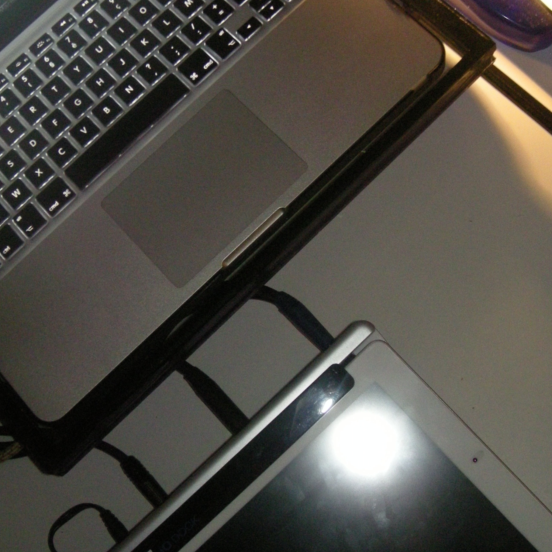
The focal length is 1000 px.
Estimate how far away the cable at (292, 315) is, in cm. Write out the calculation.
Edges: (261, 287), (331, 343)
Real span ≈ 5.7 cm
Span in the image = √((331 − 261)² + (343 − 287)²) = 90 px
Depth = focal length × real span / span in the image = 1000 × 5.7 / 90 = 63.3 cm
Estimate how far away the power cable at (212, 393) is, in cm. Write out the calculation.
Edges: (181, 361), (242, 428)
Real span ≈ 5.7 cm
Span in the image = √((242 − 181)² + (428 − 361)²) = 91 px
Depth = focal length × real span / span in the image = 1000 × 5.7 / 91 = 62.6 cm
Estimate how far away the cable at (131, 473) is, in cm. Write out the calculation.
Edges: (103, 440), (163, 502)
Real span ≈ 5.3 cm
Span in the image = √((163 − 103)² + (502 − 440)²) = 86 px
Depth = focal length × real span / span in the image = 1000 × 5.3 / 86 = 61.6 cm
